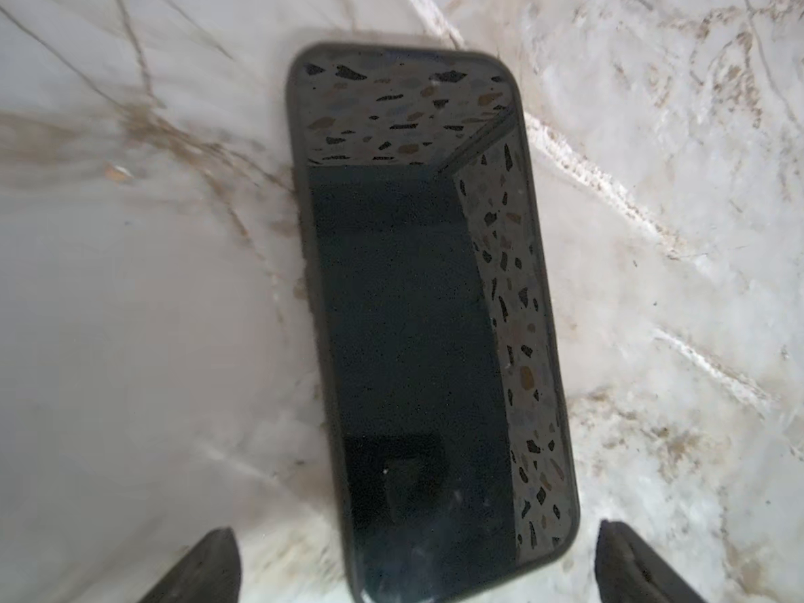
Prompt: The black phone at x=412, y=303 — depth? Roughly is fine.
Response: 14cm.

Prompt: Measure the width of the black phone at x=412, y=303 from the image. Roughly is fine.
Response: 8cm.

